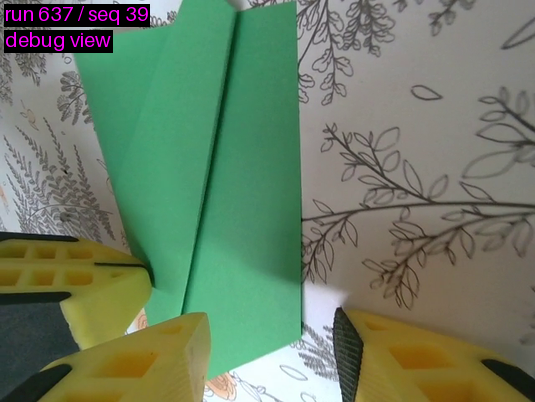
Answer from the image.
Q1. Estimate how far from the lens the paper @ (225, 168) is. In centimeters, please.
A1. 10.0cm

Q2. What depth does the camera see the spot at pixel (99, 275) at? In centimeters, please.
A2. 13.1cm

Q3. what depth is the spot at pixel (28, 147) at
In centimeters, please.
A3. 19.2cm

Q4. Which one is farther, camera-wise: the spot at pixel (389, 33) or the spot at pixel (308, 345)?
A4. the spot at pixel (308, 345)

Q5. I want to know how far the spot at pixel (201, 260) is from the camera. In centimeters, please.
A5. 12.3cm

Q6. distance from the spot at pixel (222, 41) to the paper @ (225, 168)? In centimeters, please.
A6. 3.5cm

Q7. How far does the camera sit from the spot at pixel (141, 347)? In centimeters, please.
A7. 6.9cm

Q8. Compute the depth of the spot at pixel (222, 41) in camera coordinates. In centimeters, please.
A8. 8.3cm

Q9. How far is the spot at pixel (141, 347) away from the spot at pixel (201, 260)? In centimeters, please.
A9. 5.5cm

